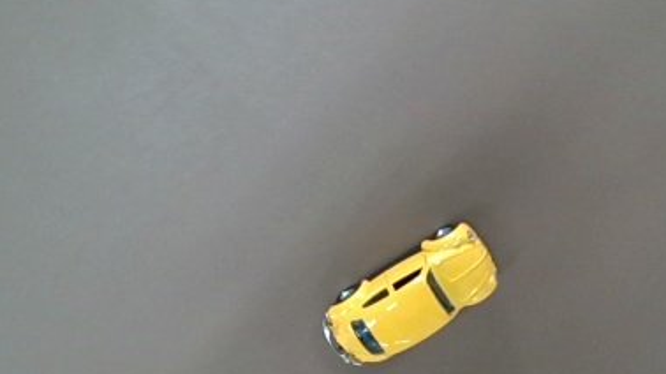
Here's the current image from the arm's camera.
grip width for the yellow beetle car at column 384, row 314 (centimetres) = 4.8
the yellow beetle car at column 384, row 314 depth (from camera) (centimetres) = 39.8
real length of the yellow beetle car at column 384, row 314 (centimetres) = 11.3
